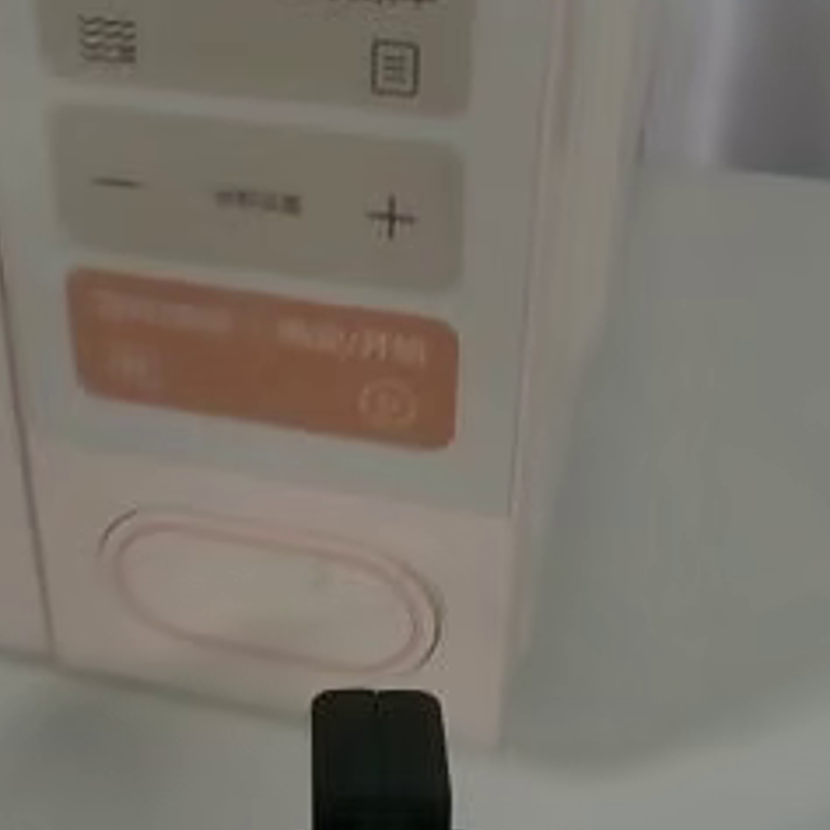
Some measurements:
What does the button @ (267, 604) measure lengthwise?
It comes to about 2 in.
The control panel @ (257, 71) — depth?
Somewhere near 7 in.
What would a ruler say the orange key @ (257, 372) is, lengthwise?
2 in or so.
